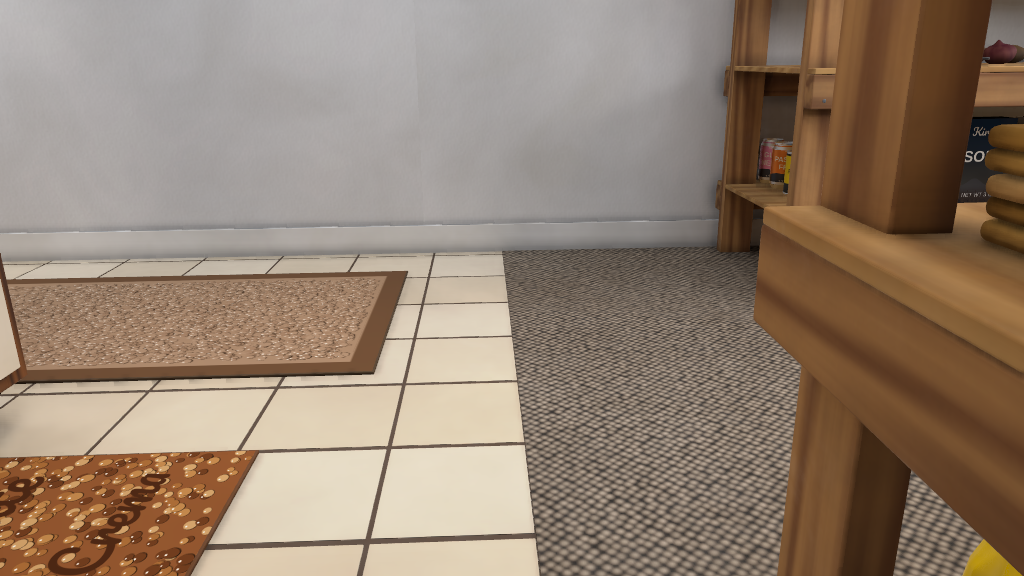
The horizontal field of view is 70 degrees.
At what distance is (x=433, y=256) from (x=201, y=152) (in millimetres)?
714

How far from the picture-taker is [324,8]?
197.5cm

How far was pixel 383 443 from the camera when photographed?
1098mm

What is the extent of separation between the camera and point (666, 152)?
6.986ft

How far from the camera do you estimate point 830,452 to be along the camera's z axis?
0.484m

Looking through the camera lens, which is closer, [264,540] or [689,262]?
[264,540]

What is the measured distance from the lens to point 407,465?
103.7 cm

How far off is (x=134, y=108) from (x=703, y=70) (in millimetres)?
1589

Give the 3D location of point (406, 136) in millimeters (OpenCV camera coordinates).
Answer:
(-300, -431, 2085)

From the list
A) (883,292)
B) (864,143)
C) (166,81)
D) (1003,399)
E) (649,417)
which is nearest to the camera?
(1003,399)

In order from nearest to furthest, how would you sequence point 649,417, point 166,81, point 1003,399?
1. point 1003,399
2. point 649,417
3. point 166,81

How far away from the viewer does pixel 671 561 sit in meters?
0.831

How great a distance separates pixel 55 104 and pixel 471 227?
119.2 cm

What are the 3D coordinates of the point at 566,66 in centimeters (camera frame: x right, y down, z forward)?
(15.2, -61.8, 204.6)

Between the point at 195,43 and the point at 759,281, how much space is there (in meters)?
1.923

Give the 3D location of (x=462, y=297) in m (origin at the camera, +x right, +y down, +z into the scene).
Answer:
(-0.119, 0.023, 1.765)

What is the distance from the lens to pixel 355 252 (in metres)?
2.167

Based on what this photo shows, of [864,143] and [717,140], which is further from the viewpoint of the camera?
[717,140]

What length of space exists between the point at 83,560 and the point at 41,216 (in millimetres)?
1621

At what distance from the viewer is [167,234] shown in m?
2.127

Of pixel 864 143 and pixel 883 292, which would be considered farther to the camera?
pixel 864 143

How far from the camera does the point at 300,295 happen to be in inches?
69.84

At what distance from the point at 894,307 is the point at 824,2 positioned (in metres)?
1.387
